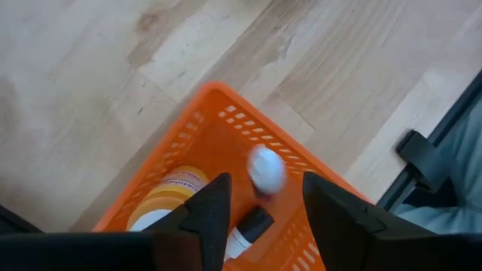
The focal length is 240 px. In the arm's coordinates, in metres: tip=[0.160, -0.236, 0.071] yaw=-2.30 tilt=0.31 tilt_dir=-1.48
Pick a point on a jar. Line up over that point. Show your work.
Jar: at (175, 187)
Spot straight below the gripper: (235, 150)
Error right in the image ≈ -0.041 m
Error up in the image ≈ -0.010 m
Image right, in the arm's axes = (cos(yaw), sin(yaw)) = (cos(-2.30), sin(-2.30)) = (-0.666, -0.746)
Image up, in the arm's axes = (-sin(yaw), cos(yaw)) = (0.746, -0.666)
Move = error right * image right + error up * image up = -0.041 * (-0.666, -0.746) + (-0.010) * (0.746, -0.666) = (0.020, 0.037) m
Goal = tip + move = (0.160, -0.236) + (0.020, 0.037) = (0.180, -0.199) m
Distance to move = sqrt(0.020^2 + 0.037^2) = 0.042 m
Lined up already (within 0.02 m)? 0.042 >= 0.02, so no
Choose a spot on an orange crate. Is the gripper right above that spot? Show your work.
Orange crate: at (218, 123)
Spot straight below the gripper: (235, 150)
Error right in the image ≈ -0.012 m
Error up in the image ≈ 0.021 m
Image right, in the arm's axes = (cos(yaw), sin(yaw)) = (cos(-2.30), sin(-2.30)) = (-0.666, -0.746)
Image up, in the arm's axes = (-sin(yaw), cos(yaw)) = (0.746, -0.666)
Move = error right * image right + error up * image up = -0.012 * (-0.666, -0.746) + 0.021 * (0.746, -0.666) = (0.024, -0.005) m
Goal = tip + move = (0.160, -0.236) + (0.024, -0.005) = (0.184, -0.241) m
Distance to move = sqrt(0.024^2 + (-0.005)^2) = 0.025 m
Lined up (within 0.02 m)? 0.025 >= 0.02, so no
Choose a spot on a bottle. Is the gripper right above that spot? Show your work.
Bottle: at (247, 231)
Spot straight below the gripper: (235, 150)
Error right in the image ≈ 0.005 m
Error up in the image ≈ -0.053 m
Image right, in the arm's axes = (cos(yaw), sin(yaw)) = (cos(-2.30), sin(-2.30)) = (-0.666, -0.746)
Image up, in the arm's axes = (-sin(yaw), cos(yaw)) = (0.746, -0.666)
Move = error right * image right + error up * image up = 0.005 * (-0.666, -0.746) + (-0.053) * (0.746, -0.666) = (-0.043, 0.032) m
Goal = tip + move = (0.160, -0.236) + (-0.043, 0.032) = (0.117, -0.204) m
Distance to move = sqrt((-0.043)^2 + 0.032^2) = 0.054 m
Lined up (within 0.02 m)? 0.054 >= 0.02, so no
